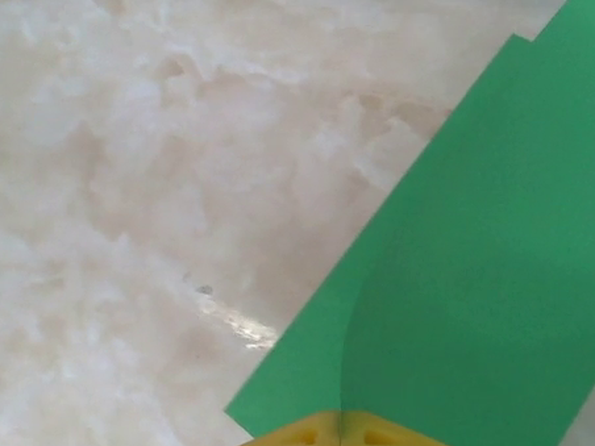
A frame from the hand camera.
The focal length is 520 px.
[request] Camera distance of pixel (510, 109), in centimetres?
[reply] Roughly 20.0 centimetres.
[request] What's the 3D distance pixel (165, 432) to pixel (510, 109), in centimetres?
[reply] 17.8 centimetres
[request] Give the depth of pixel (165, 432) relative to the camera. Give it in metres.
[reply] About 0.185 metres.
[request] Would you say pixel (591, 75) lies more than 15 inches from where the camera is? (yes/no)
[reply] No.
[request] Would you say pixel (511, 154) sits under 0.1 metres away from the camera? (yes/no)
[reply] No.
